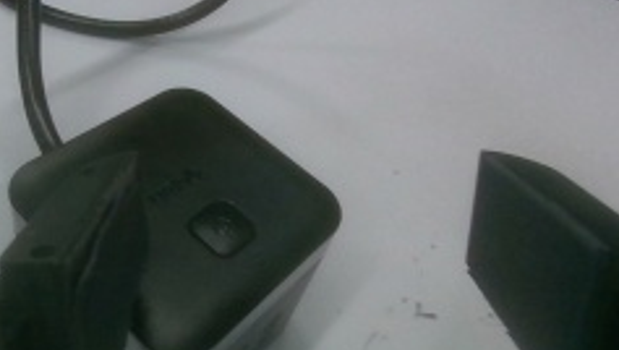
**What's the depth of the surface at (3, 129) in this frame?
A. 0.11 metres B. 0.20 metres**
B.

**Which one is more distant from the lens: the surface at (560, 317) or the surface at (309, 71)?
A. the surface at (309, 71) B. the surface at (560, 317)**
A.

**Tell me the distance from the camera to the surface at (351, 293).
A. 0.19 metres B. 0.34 metres**
A.

**What is the distance between the camera and the surface at (411, 283)?
A. 0.28 metres B. 0.40 metres C. 0.20 metres**
C.

**If I'm looking through this camera, how far away is the surface at (113, 84)?
A. 0.23 metres B. 0.15 metres C. 0.34 metres**
A.

